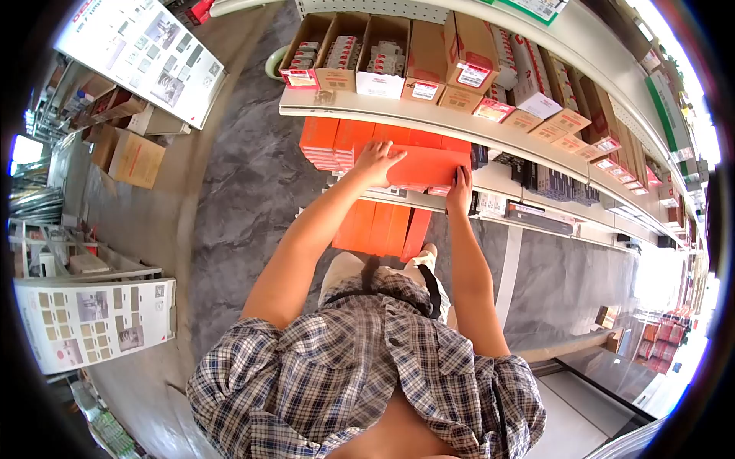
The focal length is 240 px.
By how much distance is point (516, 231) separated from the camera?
57.43 inches

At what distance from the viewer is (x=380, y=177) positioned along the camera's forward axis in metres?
0.537

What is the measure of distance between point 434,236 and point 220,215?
149.1 centimetres

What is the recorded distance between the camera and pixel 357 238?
4.474 feet

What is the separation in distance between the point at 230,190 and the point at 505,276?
2.011 metres

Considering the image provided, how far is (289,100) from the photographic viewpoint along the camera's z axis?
0.481 meters

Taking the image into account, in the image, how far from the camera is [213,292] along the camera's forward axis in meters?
1.387

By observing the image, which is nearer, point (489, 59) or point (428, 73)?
point (489, 59)

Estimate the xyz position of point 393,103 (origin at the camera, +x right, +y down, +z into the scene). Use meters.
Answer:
(0.060, -0.262, 0.474)

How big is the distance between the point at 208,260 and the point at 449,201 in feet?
5.350

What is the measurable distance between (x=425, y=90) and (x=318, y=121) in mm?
338

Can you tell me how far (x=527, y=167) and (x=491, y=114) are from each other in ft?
1.883

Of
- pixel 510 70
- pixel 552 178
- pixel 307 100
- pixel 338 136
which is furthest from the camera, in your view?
pixel 552 178

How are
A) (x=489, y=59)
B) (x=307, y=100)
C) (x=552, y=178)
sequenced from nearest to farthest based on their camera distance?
(x=489, y=59) < (x=307, y=100) < (x=552, y=178)

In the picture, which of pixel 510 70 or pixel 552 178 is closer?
pixel 510 70

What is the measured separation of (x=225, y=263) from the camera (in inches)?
54.80

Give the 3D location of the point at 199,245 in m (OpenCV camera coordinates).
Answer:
(-1.262, 0.186, 1.435)

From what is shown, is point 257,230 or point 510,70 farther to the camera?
point 257,230

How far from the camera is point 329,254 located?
140.1cm

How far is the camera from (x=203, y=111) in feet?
4.920

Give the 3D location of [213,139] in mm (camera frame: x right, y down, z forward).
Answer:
(-1254, -668, 1531)

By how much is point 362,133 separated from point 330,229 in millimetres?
325

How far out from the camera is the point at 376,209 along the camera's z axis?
1363 mm
